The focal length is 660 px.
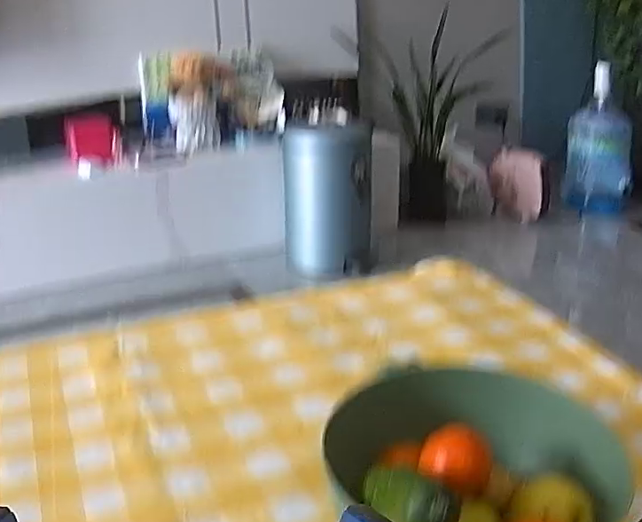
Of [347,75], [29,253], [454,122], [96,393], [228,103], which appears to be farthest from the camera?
[454,122]

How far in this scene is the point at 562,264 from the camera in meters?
2.004

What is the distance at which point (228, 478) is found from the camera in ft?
1.516

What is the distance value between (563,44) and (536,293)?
1349 millimetres

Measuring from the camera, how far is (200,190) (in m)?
1.887

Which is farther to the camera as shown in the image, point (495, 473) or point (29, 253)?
point (29, 253)

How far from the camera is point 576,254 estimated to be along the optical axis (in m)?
2.097

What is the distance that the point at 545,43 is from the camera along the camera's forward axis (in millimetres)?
2557

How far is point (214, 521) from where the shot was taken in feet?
1.374

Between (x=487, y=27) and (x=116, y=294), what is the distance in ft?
5.683

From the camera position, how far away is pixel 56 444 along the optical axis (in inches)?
19.25

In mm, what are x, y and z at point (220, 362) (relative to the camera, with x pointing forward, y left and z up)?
(614, 94, -96)

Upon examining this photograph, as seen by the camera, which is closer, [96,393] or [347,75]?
[96,393]

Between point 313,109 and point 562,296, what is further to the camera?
point 313,109

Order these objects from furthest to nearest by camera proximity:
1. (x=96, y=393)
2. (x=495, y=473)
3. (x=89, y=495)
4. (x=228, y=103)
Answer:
(x=228, y=103) → (x=96, y=393) → (x=89, y=495) → (x=495, y=473)

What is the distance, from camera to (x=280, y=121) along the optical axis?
2.064m

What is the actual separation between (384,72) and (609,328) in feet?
3.926

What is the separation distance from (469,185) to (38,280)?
1479mm

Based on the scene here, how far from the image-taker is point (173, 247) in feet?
6.228

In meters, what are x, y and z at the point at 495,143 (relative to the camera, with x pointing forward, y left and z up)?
(2.617, -0.720, 0.486)

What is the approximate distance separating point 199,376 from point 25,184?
133.5cm

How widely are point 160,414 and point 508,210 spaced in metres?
2.070

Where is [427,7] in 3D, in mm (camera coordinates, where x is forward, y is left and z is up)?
(2302, -424, 930)
